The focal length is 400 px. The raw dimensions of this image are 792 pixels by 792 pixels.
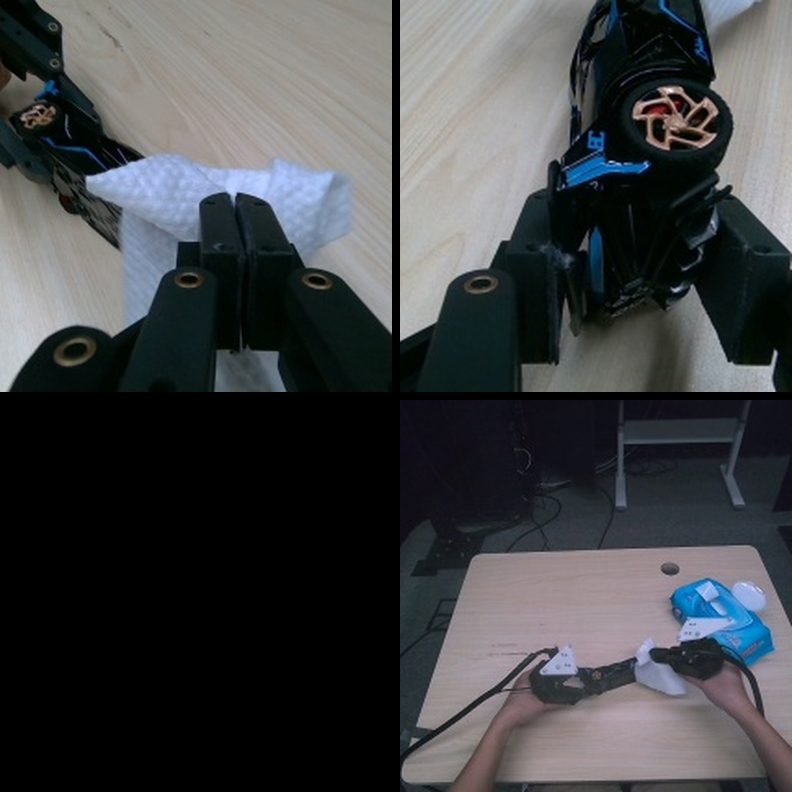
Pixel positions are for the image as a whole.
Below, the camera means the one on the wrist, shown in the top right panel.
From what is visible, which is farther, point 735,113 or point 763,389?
point 735,113

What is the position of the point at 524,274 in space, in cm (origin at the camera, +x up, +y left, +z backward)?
(-1.4, 1.3, -7.1)

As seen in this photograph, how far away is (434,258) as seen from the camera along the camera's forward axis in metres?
0.136

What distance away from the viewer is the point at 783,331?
6.6 centimetres

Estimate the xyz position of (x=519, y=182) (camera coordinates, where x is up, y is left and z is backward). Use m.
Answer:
(0.005, 0.029, -0.152)

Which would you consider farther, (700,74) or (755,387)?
(755,387)

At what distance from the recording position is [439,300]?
0.419 feet

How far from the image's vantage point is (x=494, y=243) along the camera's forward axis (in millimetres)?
138

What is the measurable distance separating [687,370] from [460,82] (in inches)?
6.06

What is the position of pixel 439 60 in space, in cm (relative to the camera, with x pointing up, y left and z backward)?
(6.7, 7.7, -19.6)

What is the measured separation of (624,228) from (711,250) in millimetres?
18

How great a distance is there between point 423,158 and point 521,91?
5.2 centimetres

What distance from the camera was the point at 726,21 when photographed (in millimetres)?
200

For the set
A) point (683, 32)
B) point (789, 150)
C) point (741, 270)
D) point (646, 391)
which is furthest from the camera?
point (789, 150)

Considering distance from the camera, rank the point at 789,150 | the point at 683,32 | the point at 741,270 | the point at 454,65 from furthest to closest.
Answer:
1. the point at 454,65
2. the point at 789,150
3. the point at 683,32
4. the point at 741,270

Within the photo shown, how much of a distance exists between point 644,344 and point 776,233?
5.8cm

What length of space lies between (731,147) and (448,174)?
11.1 centimetres

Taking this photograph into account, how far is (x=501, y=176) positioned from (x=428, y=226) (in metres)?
0.032

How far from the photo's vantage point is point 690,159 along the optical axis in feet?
0.221

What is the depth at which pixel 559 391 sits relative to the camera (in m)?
0.111

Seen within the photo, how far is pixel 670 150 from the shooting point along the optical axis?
68 mm

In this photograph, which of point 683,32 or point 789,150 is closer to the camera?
point 683,32

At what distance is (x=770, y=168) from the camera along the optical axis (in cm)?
14.9
